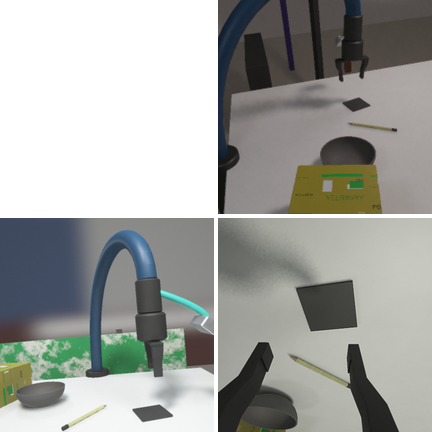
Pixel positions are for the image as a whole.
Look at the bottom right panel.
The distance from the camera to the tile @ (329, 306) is 19.4 cm.
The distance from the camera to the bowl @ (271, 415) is 40.0 cm.
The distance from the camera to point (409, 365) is 25.7 cm.
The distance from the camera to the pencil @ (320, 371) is 28.0 cm.
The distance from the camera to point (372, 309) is 19.5 cm.
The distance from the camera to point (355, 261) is 16.1 cm.
